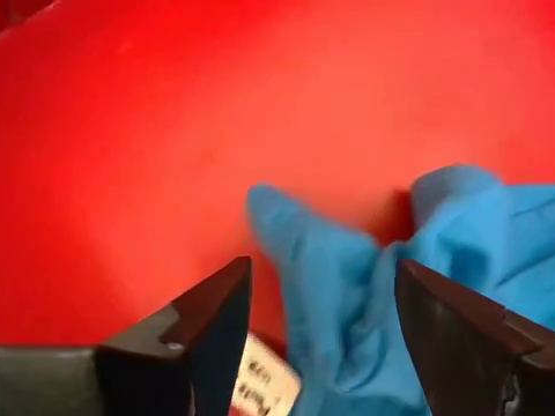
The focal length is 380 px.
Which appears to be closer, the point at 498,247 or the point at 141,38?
the point at 498,247

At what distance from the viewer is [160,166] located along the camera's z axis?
0.657ft

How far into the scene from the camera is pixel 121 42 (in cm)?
20.5

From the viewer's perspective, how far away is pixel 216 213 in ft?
0.651

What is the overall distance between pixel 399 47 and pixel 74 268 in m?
0.212

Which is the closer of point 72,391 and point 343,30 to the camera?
point 72,391

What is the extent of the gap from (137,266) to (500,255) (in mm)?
169

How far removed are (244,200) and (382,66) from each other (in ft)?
0.347

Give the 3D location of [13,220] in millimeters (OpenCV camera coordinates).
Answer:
(-140, 6, 197)

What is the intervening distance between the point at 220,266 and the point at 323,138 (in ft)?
0.288

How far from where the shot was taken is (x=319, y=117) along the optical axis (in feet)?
0.668

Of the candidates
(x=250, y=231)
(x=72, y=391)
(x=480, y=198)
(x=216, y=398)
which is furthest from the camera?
(x=250, y=231)

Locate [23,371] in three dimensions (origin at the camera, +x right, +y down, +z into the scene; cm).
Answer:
(-2.4, 1.6, 3.5)

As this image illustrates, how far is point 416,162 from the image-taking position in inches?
7.97

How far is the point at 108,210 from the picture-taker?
198 millimetres

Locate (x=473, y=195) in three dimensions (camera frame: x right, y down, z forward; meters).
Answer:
(0.076, -0.005, 0.143)

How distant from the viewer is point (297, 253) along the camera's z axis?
14.4 cm

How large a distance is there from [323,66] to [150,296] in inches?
6.07

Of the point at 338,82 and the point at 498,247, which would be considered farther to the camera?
the point at 338,82

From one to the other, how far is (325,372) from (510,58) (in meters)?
0.195

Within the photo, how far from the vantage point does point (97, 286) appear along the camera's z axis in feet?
0.640

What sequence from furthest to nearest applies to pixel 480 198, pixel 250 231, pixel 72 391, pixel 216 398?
1. pixel 250 231
2. pixel 480 198
3. pixel 216 398
4. pixel 72 391

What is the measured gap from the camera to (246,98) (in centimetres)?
20.4
